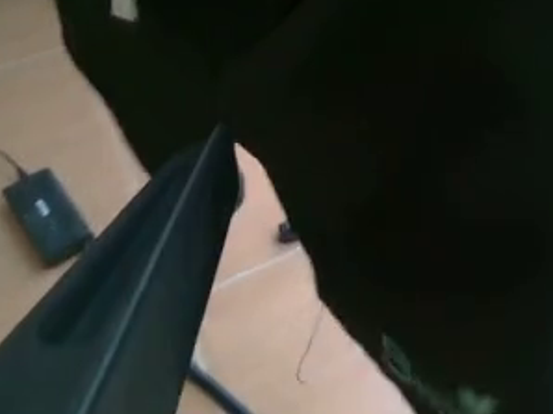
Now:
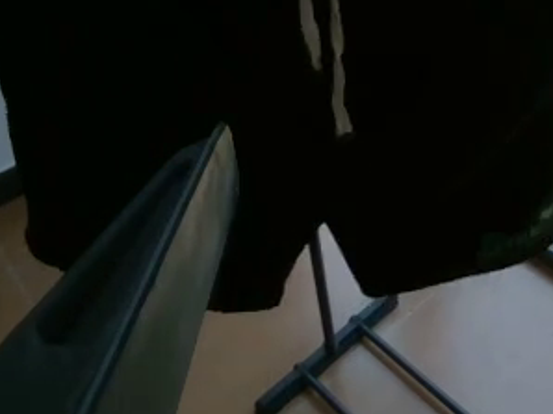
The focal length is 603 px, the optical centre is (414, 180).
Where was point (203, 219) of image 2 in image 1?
on the gripper
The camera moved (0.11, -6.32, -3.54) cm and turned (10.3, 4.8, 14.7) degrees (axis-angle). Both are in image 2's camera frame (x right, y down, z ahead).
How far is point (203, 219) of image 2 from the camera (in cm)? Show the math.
Same point in image 1: it moves with the camera, so can't triangulate
Depth by eye ≈ 12.9 cm
